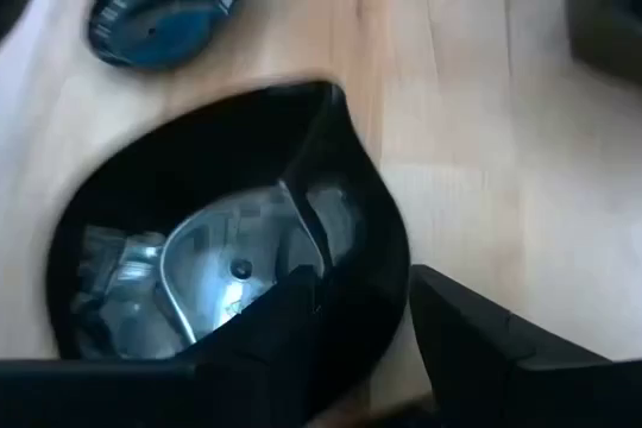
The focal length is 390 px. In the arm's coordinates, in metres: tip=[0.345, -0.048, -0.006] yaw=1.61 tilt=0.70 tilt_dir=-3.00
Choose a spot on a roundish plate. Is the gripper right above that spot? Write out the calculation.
Roundish plate: pixel (233, 239)
Spot straight below the gripper: (365, 285)
Error right in the picture ≈ -0.039 m
Error up in the picture ≈ 0.014 m
Picture right, in the arm's axes = (cos(yaw), sin(yaw)) = (cos(1.61), sin(1.61)) = (-0.039, 0.999)
Picture up, in the arm's axes = (-sin(yaw), cos(yaw)) = (-0.999, -0.039)
Move = error right × picture right + error up × picture up = -0.039 × (-0.039, 0.999) + 0.014 × (-0.999, -0.039) = (-0.012, -0.040) m
Target = tip + move = (0.345, -0.048) + (-0.012, -0.040) = (0.333, -0.088) m
Distance to move = √((-0.012)² + (-0.040)²) = 0.042 m
Lined up (within 0.02 m)? 0.042 ≥ 0.02, so no
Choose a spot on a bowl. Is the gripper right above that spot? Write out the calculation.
Bowl: pixel (293, 314)
Spot straight below the gripper: (365, 285)
Error right in the picture ≈ -0.014 m
Error up in the picture ≈ -0.012 m
Picture right, in the arm's axes = (cos(yaw), sin(yaw)) = (cos(1.61), sin(1.61)) = (-0.039, 0.999)
Picture up, in the arm's axes = (-sin(yaw), cos(yaw)) = (-0.999, -0.039)
Move = error right × picture right + error up × picture up = -0.014 × (-0.039, 0.999) + (-0.012) × (-0.999, -0.039) = (0.013, -0.014) m
Target = tip + move = (0.345, -0.048) + (0.013, -0.014) = (0.358, -0.062) m
Distance to move = √(0.013² + (-0.014)²) = 0.019 m
Lined up (within 0.02 m)? 0.019 < 0.02, so yes
